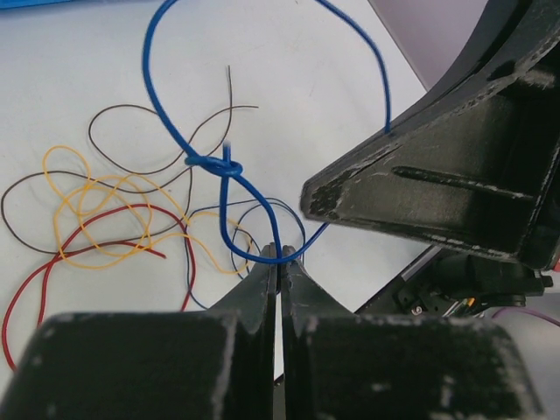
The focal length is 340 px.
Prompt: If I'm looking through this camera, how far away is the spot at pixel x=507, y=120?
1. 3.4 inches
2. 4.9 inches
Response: 2

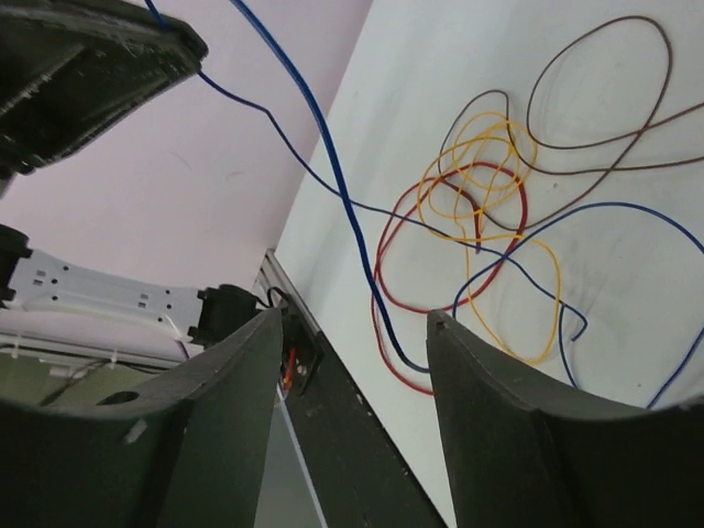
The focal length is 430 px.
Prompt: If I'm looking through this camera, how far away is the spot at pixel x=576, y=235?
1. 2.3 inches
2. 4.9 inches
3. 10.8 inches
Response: 3

